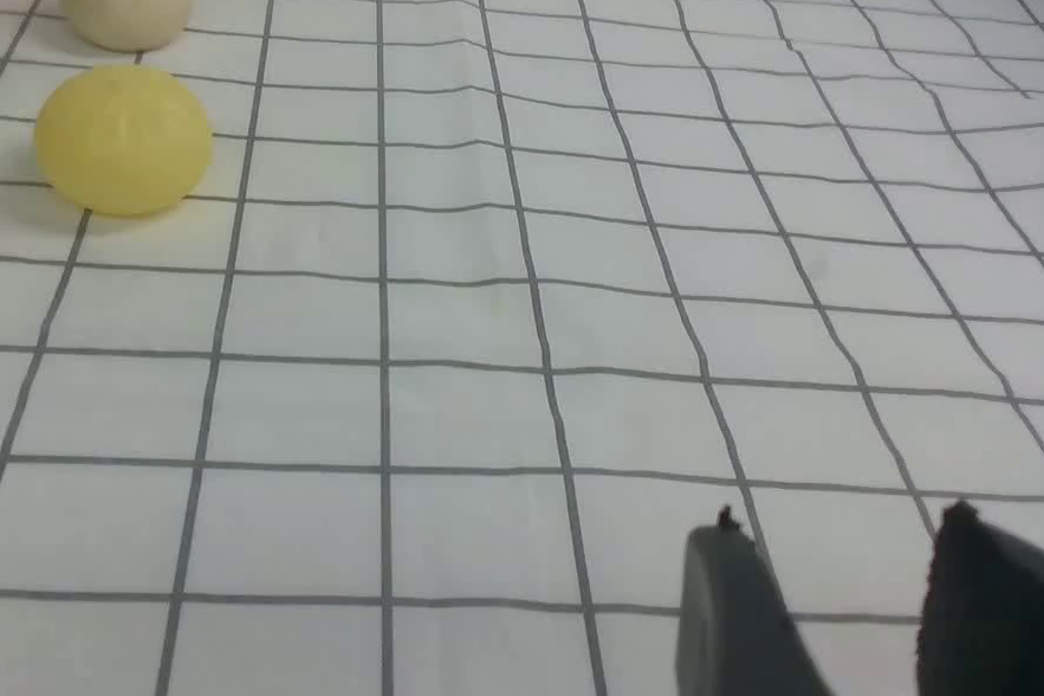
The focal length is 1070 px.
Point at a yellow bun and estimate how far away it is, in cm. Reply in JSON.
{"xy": [125, 129], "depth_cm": 33.3}
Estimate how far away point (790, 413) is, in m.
0.324
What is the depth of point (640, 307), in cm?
35.6
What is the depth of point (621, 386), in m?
0.326
